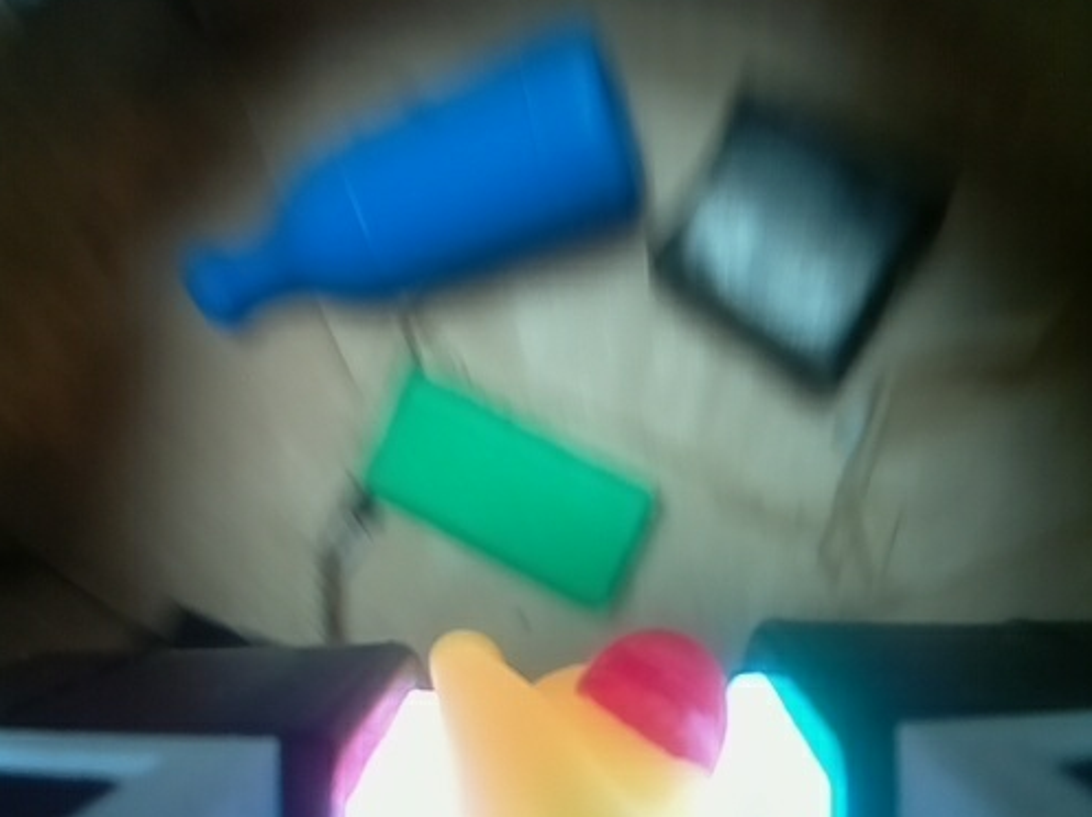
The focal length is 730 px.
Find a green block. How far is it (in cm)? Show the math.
Position in the image: (530, 501)
Edges: (478, 551), (538, 434)
Span in the image = √((538 − 478)² + (551 − 434)²) = 131 px
Actual span ≈ 2.9 cm
Distance from the camera = focal length × actual span ÷ span in the image = 730 × 2.9 ÷ 131 = 16.2 cm
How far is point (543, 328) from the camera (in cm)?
17.1
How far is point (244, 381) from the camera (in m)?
0.185
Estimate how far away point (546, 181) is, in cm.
14.2
